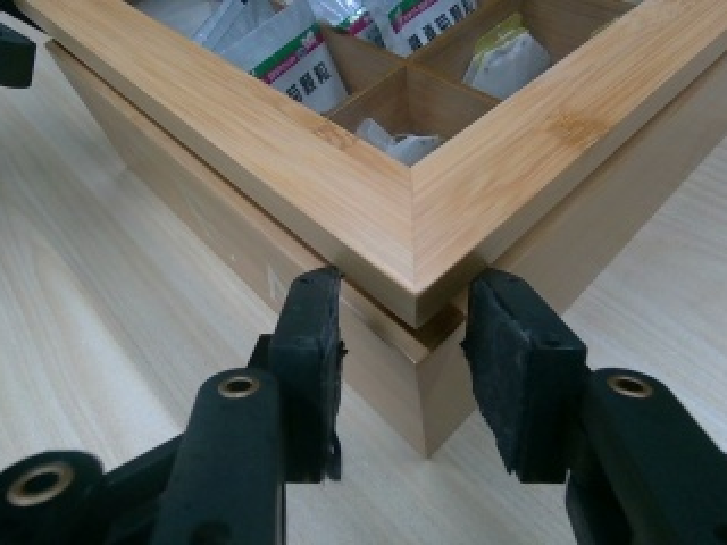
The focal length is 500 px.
<question>What's the distance from my viewpoint to the box at (335, 160)? In cm, please.</question>
<answer>9.8 cm</answer>
<question>Tell me: point (491, 330) or point (19, 205), which is nearer the camera?</question>
<answer>point (491, 330)</answer>
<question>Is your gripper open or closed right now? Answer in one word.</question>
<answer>Open</answer>
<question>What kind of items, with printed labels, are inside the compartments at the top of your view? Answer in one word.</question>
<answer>Packets</answer>
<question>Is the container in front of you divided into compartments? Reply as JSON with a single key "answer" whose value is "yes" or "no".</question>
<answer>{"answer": "yes"}</answer>
<question>So how far away from us is point (612, 53) in this picture? In cm, please.</question>
<answer>11.9 cm</answer>
<question>Depth check: which is nearer the camera, point (500, 216) or point (89, 353)?</question>
<answer>point (500, 216)</answer>
